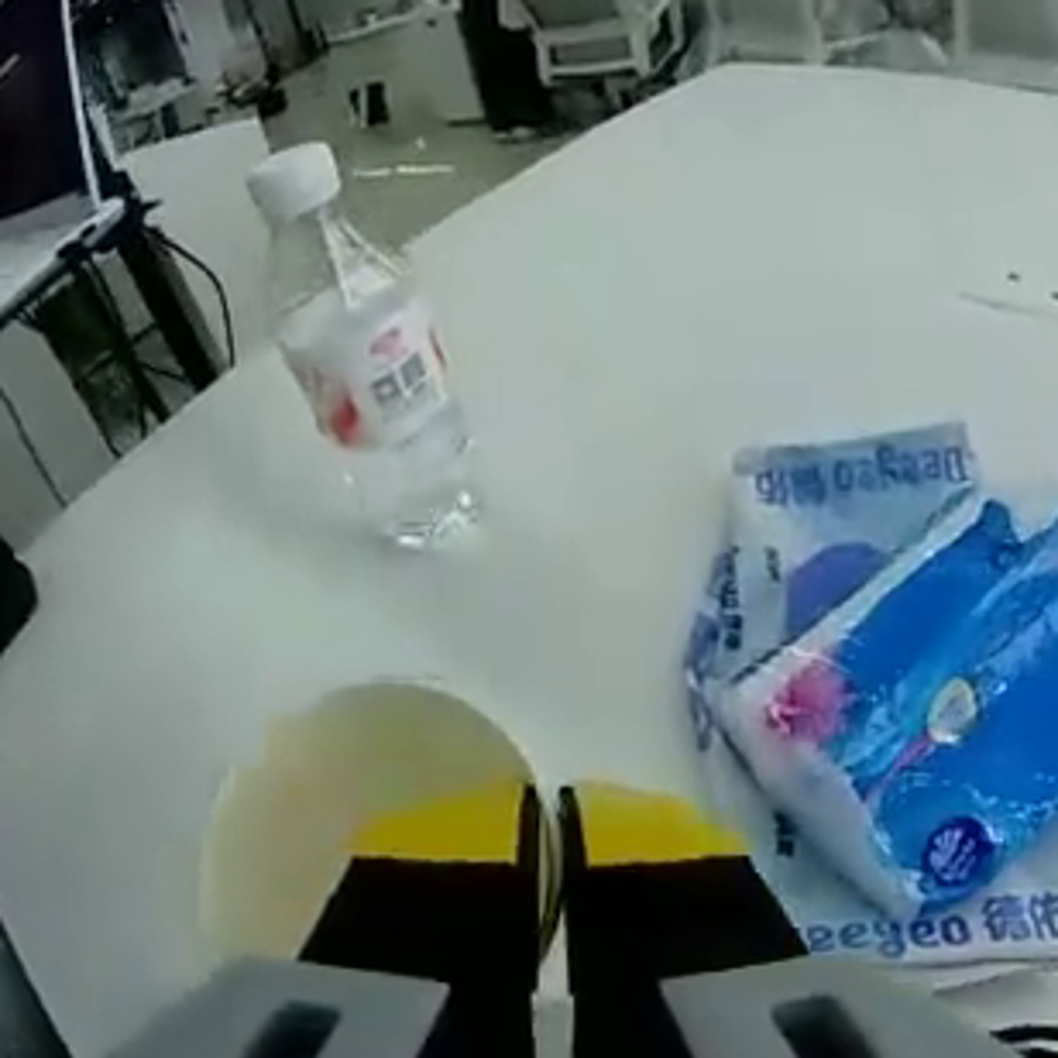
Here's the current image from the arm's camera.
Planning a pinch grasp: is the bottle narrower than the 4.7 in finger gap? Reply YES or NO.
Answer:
YES
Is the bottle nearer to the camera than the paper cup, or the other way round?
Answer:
the paper cup
